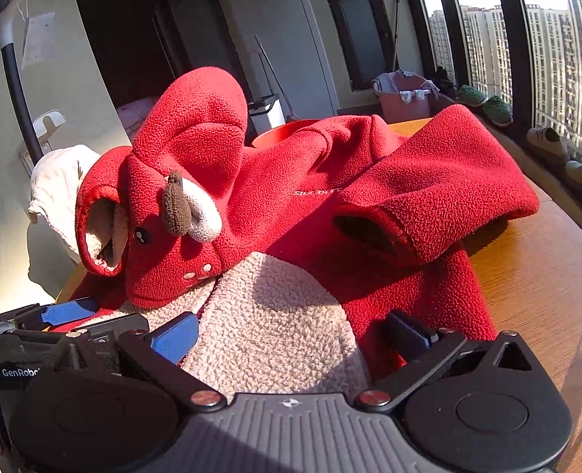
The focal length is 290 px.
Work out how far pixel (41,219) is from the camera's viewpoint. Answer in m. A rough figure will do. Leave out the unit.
0.5
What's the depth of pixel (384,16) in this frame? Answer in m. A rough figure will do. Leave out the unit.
1.7
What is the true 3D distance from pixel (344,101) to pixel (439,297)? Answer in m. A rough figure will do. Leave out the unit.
2.4
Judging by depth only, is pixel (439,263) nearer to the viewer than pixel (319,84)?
yes
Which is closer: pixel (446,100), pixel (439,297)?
pixel (439,297)
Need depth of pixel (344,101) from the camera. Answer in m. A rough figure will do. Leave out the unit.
2.2
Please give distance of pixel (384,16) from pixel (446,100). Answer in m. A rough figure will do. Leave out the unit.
0.9
